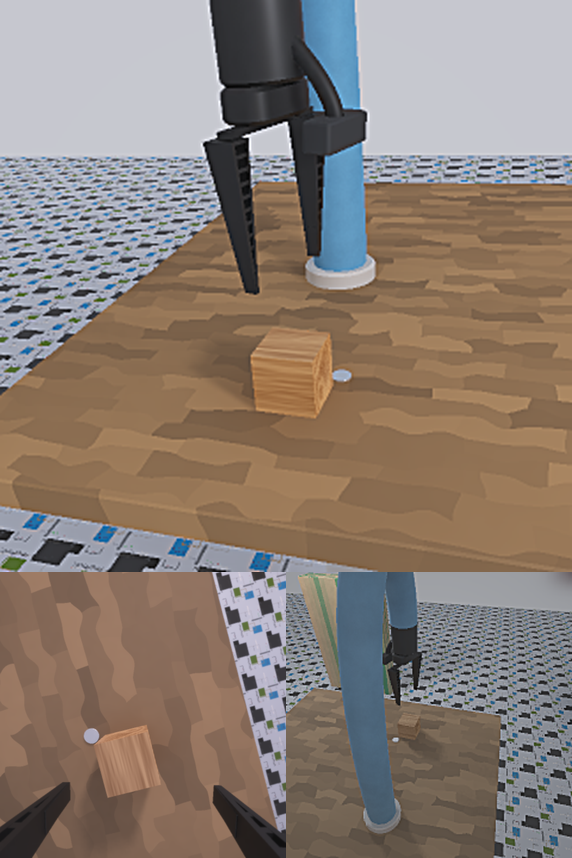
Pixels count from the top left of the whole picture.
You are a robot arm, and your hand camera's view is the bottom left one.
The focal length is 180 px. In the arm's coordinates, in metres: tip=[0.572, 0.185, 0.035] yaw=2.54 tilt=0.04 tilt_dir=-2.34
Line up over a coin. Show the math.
Coin: at (91, 736)
Going straight down, the gripper lands at: (142, 755)
Offset right in the picture ~ -0.068 m
Offset up in the picture ~ 0.008 m
Picture right, in the arm's axes = (cos(yaw), sin(yaw)) = (cos(2.54), sin(2.54)) = (-0.824, 0.566)
Picture up, in the arm's axes = (-sin(yaw), cos(yaw)) = (-0.566, -0.824)
Move = offset right * picture right + offset up * picture up = -0.068 * (-0.824, 0.566) + 0.008 * (-0.566, -0.824) = (0.052, -0.045) m
New position = tip + move = (0.572, 0.185) + (0.052, -0.045) = (0.624, 0.140) m
Distance to move = sqrt(0.052**2 + (-0.045)**2) = 0.069 m
Lined up already (within 0.02 m)? 0.069 >= 0.02, so no
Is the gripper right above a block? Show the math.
Block: at (127, 761)
Going straight down, the gripper lands at: (142, 755)
Offset right in the picture ~ -0.015 m
Offset up in the picture ~ -0.007 m
Picture right, in the arm's axes = (cos(yaw), sin(yaw)) = (cos(2.54), sin(2.54)) = (-0.824, 0.566)
Picture up, in the arm's axes = (-sin(yaw), cos(yaw)) = (-0.566, -0.824)
Move = offset right * picture right + offset up * picture up = -0.015 * (-0.824, 0.566) + (-0.007) * (-0.566, -0.824) = (0.016, -0.003) m
New position = tip + move = (0.572, 0.185) + (0.016, -0.003) = (0.588, 0.182) m
Distance to move = sqrt(0.016**2 + (-0.003)**2) = 0.016 m
Lined up (within 0.02 m)? 0.016 < 0.02, so yes
